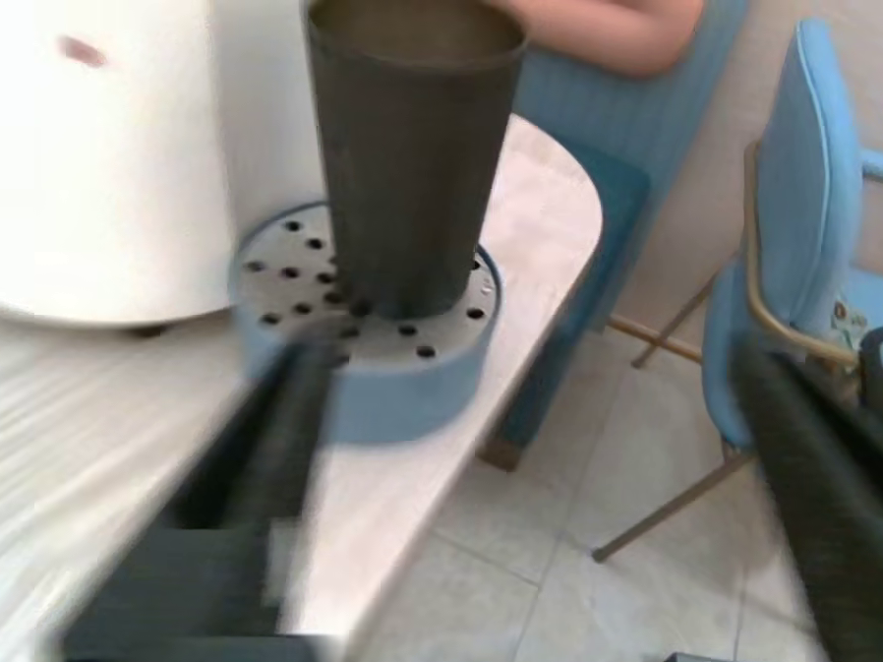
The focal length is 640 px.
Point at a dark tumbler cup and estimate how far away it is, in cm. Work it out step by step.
Location: (424, 153)
Edges: (323, 159), (498, 159)
Span in the image = 498 − 323 = 175 px
Real span ≈ 6.4 cm
Depth = focal length × real span / span in the image = 640 × 6.4 / 175 = 23.4 cm
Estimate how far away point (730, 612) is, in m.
1.102
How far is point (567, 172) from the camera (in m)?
0.530
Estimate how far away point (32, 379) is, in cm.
30.1
